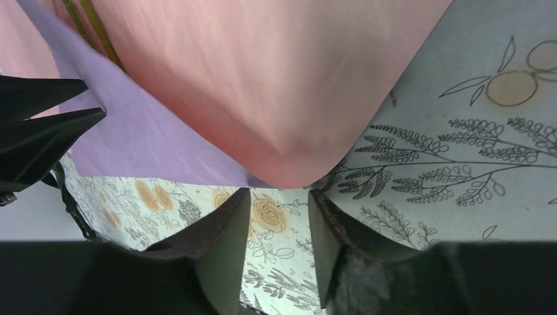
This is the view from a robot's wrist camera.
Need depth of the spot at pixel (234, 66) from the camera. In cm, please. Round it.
Maybe 14 centimeters.
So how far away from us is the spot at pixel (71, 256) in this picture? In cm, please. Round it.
The depth is 3 centimeters.
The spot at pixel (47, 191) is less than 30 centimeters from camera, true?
No
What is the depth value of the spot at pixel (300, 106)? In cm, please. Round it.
The depth is 13 centimeters.
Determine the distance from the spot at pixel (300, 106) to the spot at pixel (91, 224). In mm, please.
Roughly 641 millimeters.
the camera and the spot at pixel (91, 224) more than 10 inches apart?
Yes
